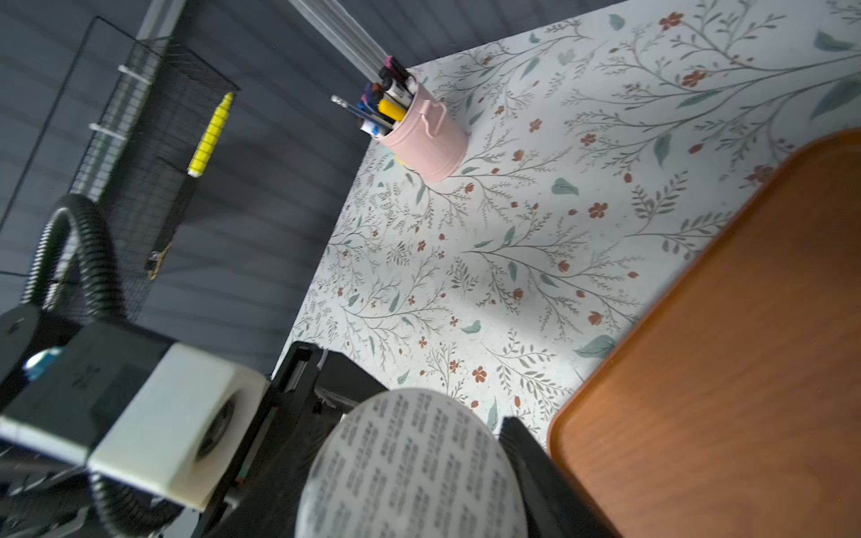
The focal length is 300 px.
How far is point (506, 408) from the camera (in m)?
0.304
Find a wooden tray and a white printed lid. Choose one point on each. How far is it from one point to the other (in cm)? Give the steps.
Wooden tray: pixel (706, 436), depth ≈ 20.3 cm
White printed lid: pixel (410, 471), depth ≈ 6.3 cm
Offset in the image plane ≈ 20.8 cm
Depth offset = 20.3 − 6.3 = 14.0 cm
Distance = √(offset in the image plane² + depth offset²) = √(20.8² + 14.0²) = 25.1 cm
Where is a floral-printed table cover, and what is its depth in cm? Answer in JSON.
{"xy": [632, 114], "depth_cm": 30.1}
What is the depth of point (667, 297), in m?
0.232
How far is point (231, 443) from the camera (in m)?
0.093
